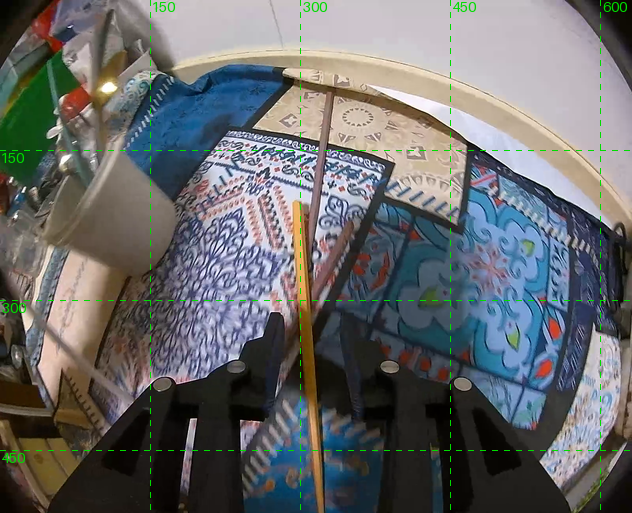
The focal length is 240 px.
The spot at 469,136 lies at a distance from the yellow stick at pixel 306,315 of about 21.3cm.
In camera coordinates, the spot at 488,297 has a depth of 13.4cm.
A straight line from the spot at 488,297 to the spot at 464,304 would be 2.2cm long.
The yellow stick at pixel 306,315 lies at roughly 14.7cm from the camera.
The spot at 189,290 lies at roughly 16.9cm from the camera.
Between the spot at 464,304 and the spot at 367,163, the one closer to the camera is the spot at 464,304.
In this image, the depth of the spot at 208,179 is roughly 20.4cm.
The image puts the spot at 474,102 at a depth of 15.7cm.
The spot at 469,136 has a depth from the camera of 16.8cm.
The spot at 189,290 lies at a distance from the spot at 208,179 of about 10.4cm.
